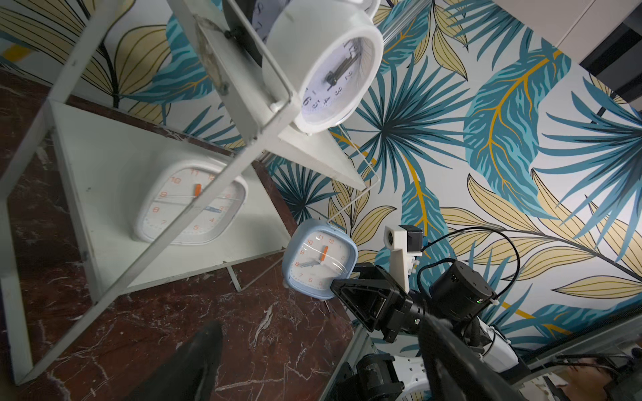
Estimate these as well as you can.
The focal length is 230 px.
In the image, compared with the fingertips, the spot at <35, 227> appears higher.
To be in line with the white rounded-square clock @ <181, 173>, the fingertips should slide 12.1 centimetres to the left.
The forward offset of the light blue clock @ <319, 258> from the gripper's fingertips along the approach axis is 17.6 centimetres.
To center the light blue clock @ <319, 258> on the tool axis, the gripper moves 0.1 centimetres to the left and 11.6 centimetres down.
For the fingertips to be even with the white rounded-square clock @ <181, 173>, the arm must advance 12.3 centimetres.
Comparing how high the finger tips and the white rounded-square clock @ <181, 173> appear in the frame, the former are lower.
